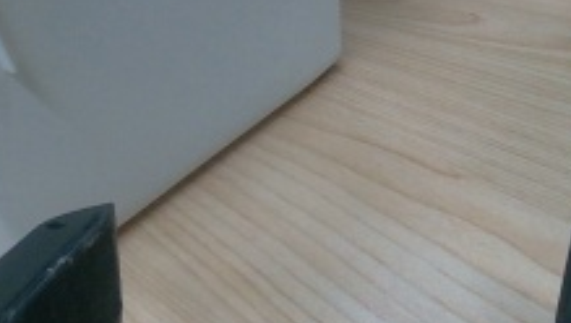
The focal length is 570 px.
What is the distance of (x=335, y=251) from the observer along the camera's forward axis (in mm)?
167

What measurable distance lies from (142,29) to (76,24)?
2.0cm

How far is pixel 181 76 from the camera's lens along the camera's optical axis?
17.6 centimetres

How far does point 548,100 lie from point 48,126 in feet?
0.55

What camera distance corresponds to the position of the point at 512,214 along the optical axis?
16.8 centimetres

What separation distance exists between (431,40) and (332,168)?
0.299ft

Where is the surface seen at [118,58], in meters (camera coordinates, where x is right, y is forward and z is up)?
(-0.045, 0.157, 0.028)

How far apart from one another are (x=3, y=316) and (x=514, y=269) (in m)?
0.13

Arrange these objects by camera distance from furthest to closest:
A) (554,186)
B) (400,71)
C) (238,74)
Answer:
(400,71), (238,74), (554,186)

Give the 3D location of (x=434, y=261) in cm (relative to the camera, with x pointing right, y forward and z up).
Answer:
(4.2, 15.9, -2.9)

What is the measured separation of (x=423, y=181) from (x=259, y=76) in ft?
0.22

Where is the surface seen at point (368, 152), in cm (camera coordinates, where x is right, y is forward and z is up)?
(2.9, 19.9, 0.3)

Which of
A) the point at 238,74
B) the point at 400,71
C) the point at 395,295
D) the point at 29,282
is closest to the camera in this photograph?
the point at 29,282

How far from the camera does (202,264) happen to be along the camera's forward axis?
17.0 centimetres

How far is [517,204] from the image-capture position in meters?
0.17

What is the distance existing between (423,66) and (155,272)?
5.38 inches

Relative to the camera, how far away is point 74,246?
80 millimetres

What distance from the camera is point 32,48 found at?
138 mm

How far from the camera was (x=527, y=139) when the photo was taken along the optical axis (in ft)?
0.63

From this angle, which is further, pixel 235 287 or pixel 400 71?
pixel 400 71

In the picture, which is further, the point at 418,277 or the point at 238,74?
the point at 238,74

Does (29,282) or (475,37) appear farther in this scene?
(475,37)

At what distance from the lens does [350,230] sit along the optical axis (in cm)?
17.2
